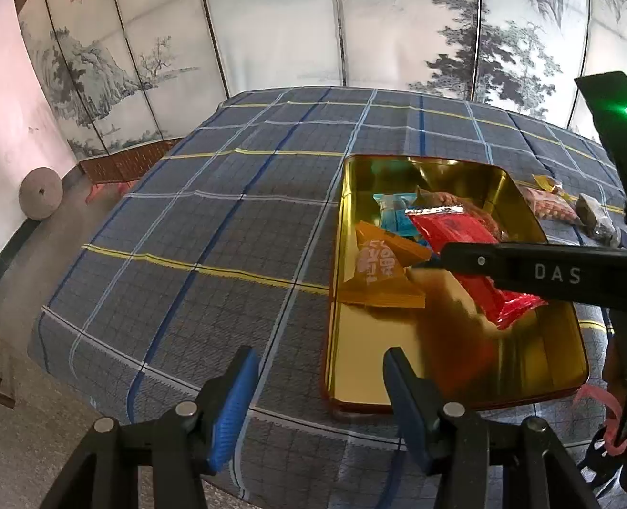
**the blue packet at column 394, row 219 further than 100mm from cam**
Yes.

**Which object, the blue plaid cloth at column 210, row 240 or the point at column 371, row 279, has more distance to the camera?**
blue plaid cloth at column 210, row 240

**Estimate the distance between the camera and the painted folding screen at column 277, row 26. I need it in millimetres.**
859

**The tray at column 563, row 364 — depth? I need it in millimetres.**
149

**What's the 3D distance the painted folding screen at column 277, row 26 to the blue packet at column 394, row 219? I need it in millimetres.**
1055

